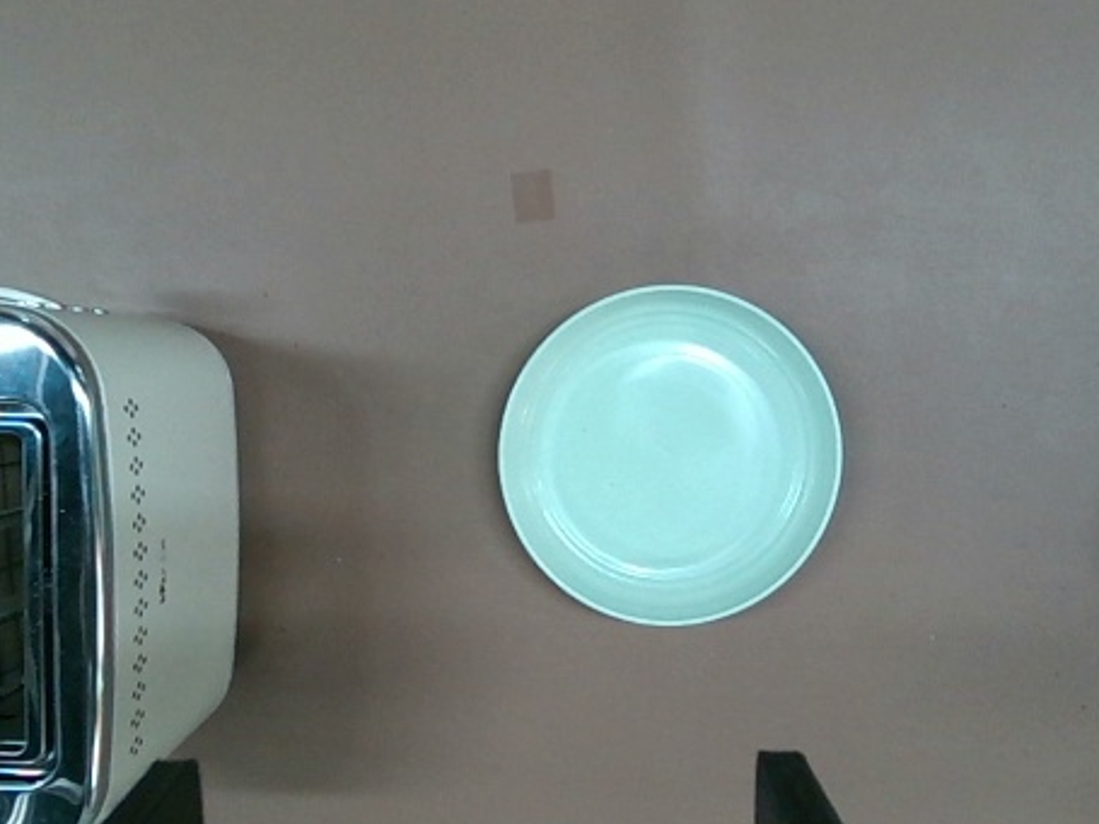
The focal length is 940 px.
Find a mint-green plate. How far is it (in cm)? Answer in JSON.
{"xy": [672, 436], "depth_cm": 55.7}
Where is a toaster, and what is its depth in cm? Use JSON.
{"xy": [56, 438], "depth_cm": 38.9}
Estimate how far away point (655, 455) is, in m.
0.558
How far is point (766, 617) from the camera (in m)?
0.570
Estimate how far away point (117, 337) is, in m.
0.441
